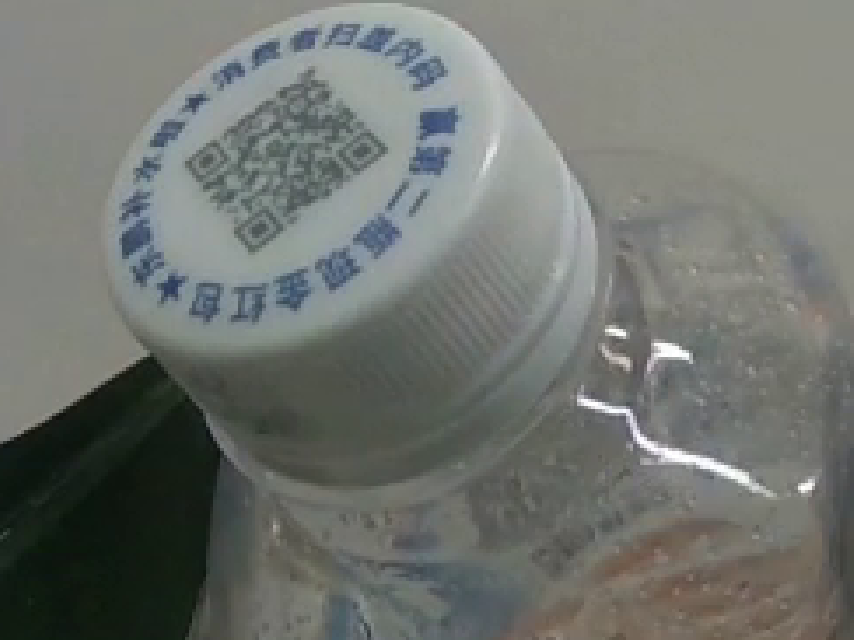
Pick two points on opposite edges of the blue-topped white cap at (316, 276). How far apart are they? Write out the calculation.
Real span ~ 3.0 cm
Edge pixels: (177, 379), (532, 119)
Span in pixels = sqrt((532 - 177)**2 + (379 - 119)**2) = 440 px
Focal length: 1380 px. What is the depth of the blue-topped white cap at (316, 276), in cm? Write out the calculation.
Distance from the camera = focal length * real span / span in pixels = 1380 * 3.0 / 440 = 9.4 cm
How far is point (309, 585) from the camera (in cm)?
11.3
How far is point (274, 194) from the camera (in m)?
0.096
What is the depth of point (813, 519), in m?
0.112
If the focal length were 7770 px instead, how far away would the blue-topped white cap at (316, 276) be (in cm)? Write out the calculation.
Distance from the camera = focal length * real span / span in pixels = 7770 * 3.0 / 440 = 53.0 cm
